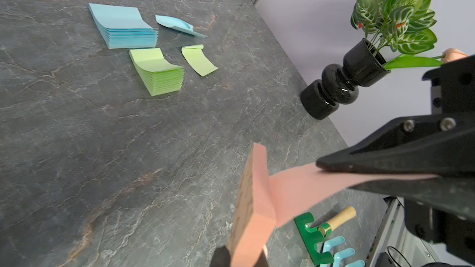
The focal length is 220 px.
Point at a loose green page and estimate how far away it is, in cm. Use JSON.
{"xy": [199, 60], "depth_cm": 43.0}
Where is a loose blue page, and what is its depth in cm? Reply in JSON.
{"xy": [179, 25], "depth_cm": 43.1}
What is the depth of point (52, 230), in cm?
20.4
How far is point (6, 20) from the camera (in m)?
0.270
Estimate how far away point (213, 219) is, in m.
0.293
